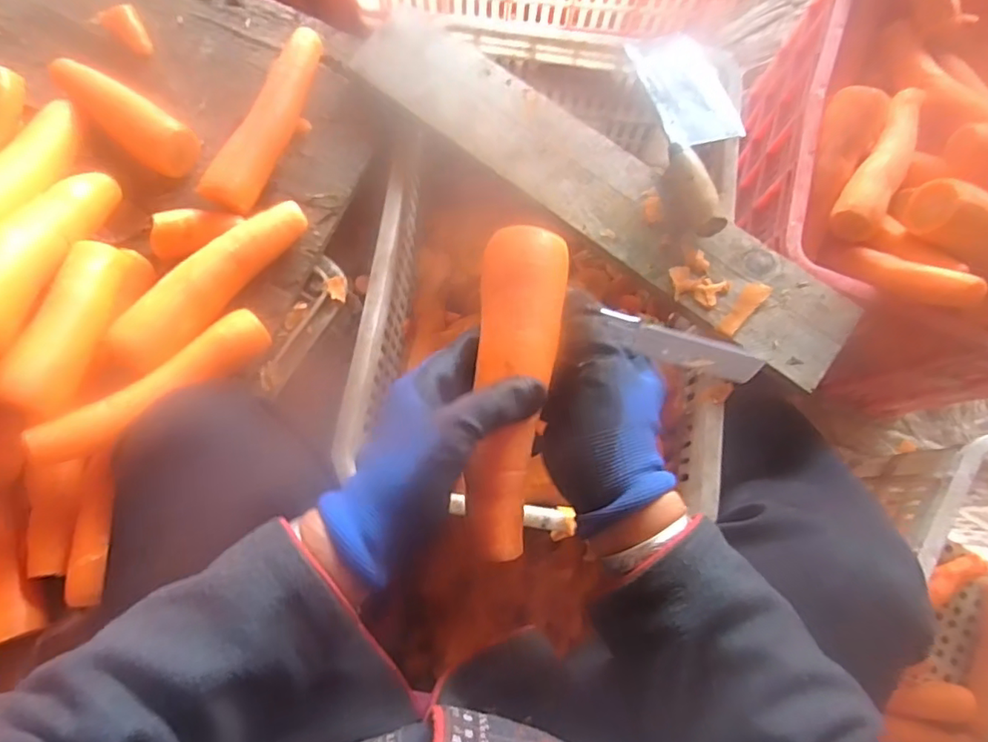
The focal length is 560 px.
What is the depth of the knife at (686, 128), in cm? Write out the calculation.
Opposite edges: (670, 34), (718, 232)
Actual size parallel to the image plane ≈ 20.8 cm
Apparent size = √((718 - 670)² + (232 - 34)²) = 204 px
Depth = focal length × actual size / apparent size = 560 × 20.8 / 204 = 57.1 cm
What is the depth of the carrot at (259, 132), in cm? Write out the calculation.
Opposite edges: (320, 36), (214, 204)
Actual size parallel to the image plane ≈ 19.5 cm
Apparent size = √((320 - 214)² + (204 - 36)²) = 199 px
Depth = focal length × actual size / apparent size = 560 × 19.5 / 199 = 54.9 cm
